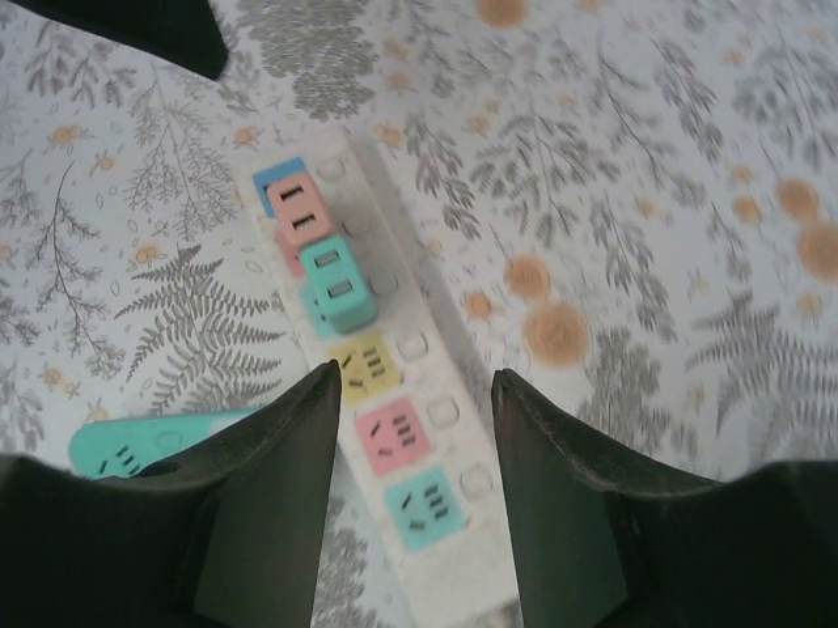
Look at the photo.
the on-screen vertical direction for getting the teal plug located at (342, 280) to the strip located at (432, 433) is down
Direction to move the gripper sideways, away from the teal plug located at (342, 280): right.
